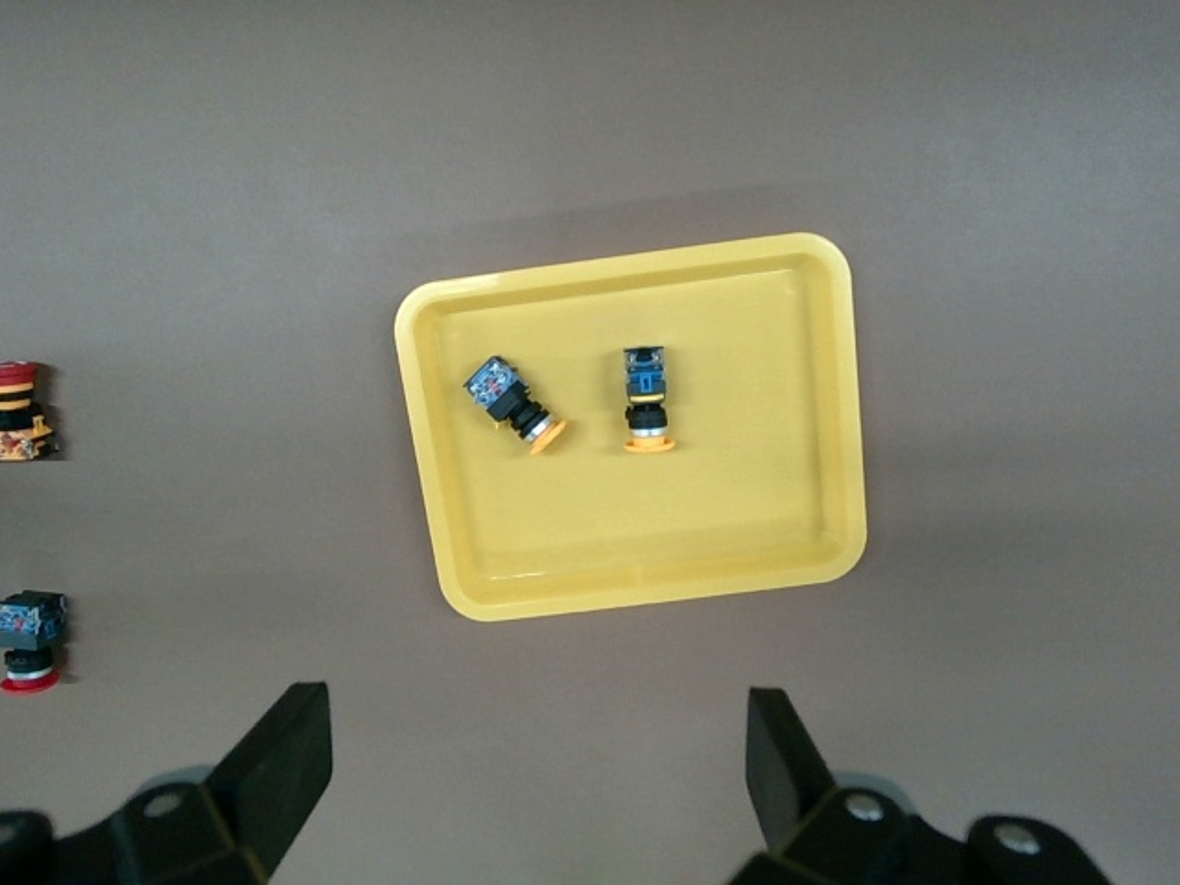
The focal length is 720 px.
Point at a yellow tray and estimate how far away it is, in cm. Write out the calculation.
Location: (579, 526)
Edge pixels: (418, 458), (858, 401)
Size in pixels = √((858 − 418)² + (458 − 401)²) = 444 px
Actual size ≈ 33.1 cm
Depth = focal length × actual size ÷ size in pixels = 720 × 33.1 ÷ 444 = 53.7 cm
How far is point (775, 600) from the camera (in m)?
0.58
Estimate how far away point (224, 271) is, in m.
0.55
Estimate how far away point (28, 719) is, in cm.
62.0
